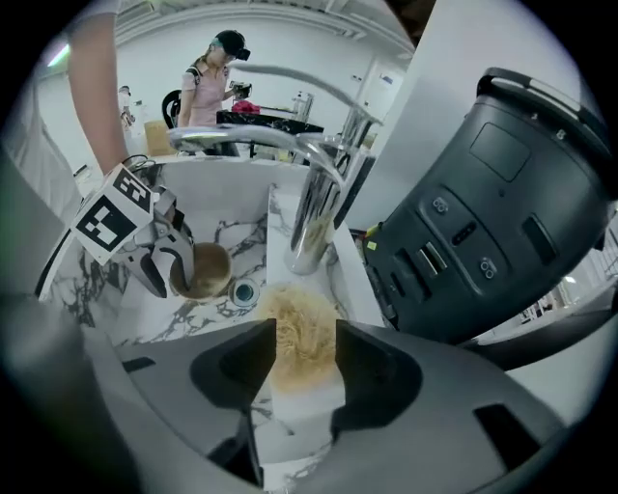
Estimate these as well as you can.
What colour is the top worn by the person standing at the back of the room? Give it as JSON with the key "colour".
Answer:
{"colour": "pink"}
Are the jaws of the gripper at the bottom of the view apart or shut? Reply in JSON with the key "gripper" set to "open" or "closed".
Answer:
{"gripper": "open"}
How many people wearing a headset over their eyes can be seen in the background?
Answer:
There is one person wearing a headset.
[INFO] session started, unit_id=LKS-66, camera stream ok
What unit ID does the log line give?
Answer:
The unit ID in the log line is LKS-66.
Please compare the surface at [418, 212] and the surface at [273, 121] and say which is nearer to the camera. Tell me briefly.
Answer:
The surface at [418, 212] sits closer.
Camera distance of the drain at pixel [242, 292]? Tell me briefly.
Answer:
Estimated at 26.9cm.
